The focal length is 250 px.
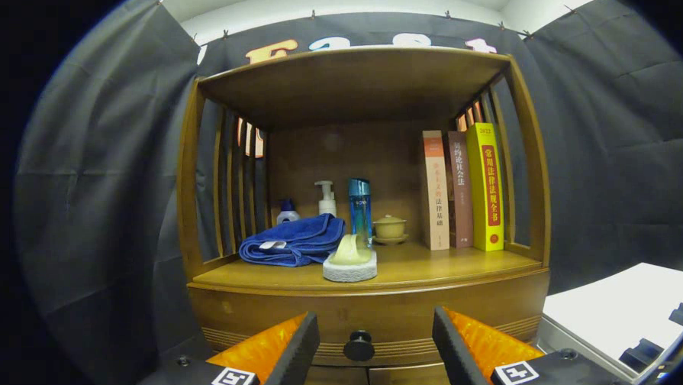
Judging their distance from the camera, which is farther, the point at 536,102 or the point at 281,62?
the point at 536,102

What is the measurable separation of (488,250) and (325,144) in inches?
20.61

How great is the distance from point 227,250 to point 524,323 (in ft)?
1.847

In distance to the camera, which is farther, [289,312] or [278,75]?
[278,75]

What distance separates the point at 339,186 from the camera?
689 mm

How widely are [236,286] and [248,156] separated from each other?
0.393 meters

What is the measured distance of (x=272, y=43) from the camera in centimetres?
118.8

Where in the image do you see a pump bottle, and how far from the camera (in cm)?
[327, 199], 65.4 cm

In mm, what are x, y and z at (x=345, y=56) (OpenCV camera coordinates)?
(-1, -266, 368)

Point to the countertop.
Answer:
(462,263)

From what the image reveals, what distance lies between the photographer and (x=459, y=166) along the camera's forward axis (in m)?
0.482

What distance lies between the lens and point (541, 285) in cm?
24.8

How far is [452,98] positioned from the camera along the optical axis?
508mm

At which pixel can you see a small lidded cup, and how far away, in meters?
[388, 228], 0.575 meters

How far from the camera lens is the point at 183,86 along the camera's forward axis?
1112 mm

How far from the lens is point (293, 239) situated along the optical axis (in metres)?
0.449

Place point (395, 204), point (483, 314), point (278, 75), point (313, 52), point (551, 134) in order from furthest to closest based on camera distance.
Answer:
point (551, 134) > point (395, 204) > point (278, 75) > point (313, 52) > point (483, 314)

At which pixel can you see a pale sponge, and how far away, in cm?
(349, 261), 32.6 cm

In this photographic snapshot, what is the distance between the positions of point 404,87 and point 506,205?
34.2 cm

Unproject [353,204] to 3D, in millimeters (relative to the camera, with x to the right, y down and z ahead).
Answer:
(30, 33, 621)

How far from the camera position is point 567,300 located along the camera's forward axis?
0.325m

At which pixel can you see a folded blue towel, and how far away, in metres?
(292, 240), 0.448 metres

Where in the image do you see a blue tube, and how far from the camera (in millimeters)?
(360, 209), 617 millimeters
